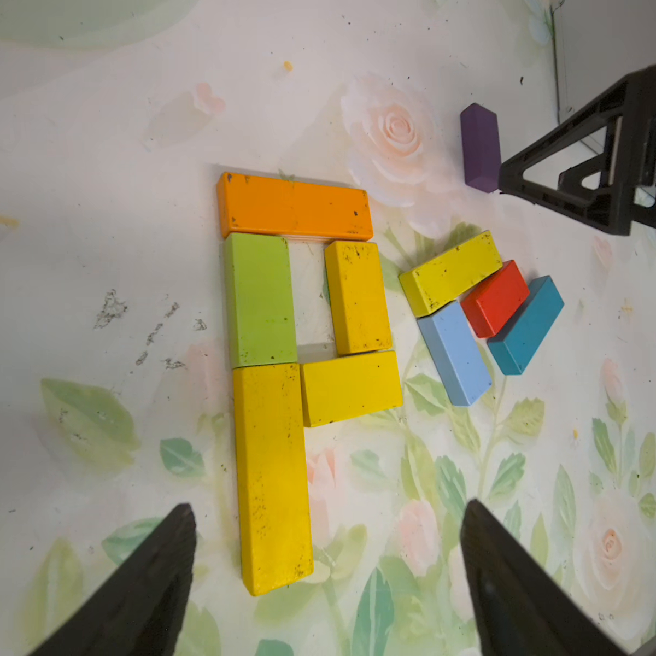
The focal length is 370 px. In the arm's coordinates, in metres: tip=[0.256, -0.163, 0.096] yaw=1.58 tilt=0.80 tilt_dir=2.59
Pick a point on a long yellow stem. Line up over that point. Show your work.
Long yellow stem: pixel (271, 478)
Going straight down, the gripper lands at: (248, 471)
Offset right in the picture ≈ 0.011 m
Offset up in the picture ≈ -0.004 m
Picture right, in the arm's axes = (cos(yaw), sin(yaw)) = (cos(1.58), sin(1.58)) = (-0.009, 1.000)
Picture up, in the arm's axes = (-sin(yaw), cos(yaw)) = (-1.000, -0.009)
Move = offset right * picture right + offset up * picture up = 0.011 * (-0.009, 1.000) + (-0.004) * (-1.000, -0.009) = (0.004, 0.011) m
New position = tip + move = (0.256, -0.163) + (0.004, 0.011) = (0.260, -0.152) m
Length of the move = sqrt(0.004^2 + 0.011^2) = 0.012 m
Already lined up (within 0.02 m)? 0.012 < 0.02, so yes
